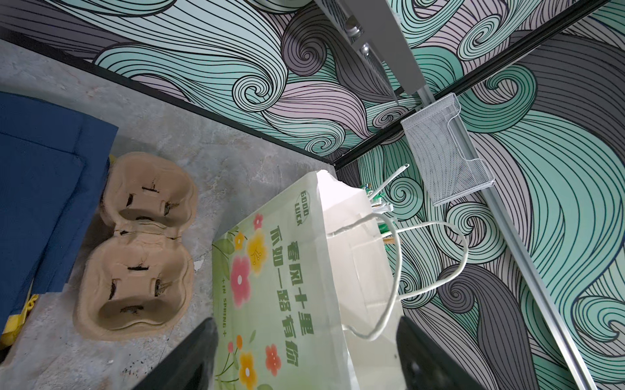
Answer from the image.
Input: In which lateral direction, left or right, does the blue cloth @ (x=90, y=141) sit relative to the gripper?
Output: left
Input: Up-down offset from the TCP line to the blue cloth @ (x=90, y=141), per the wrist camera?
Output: 31 mm up
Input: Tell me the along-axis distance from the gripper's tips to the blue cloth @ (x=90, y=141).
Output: 202 mm
